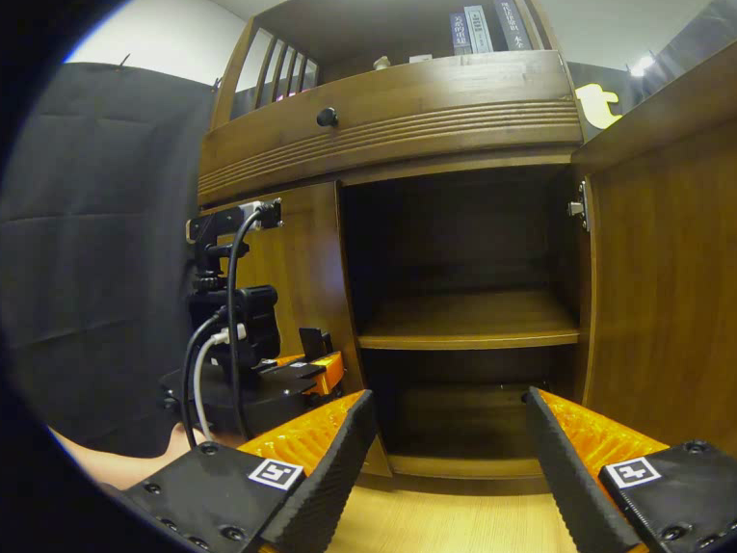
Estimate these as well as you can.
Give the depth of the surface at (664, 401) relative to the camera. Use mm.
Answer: 108
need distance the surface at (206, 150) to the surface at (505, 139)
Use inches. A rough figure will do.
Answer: 19
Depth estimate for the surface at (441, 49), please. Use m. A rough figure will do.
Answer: 0.60
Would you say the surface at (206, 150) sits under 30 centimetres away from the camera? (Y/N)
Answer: N.
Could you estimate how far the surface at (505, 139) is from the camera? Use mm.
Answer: 261
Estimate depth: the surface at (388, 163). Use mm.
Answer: 323
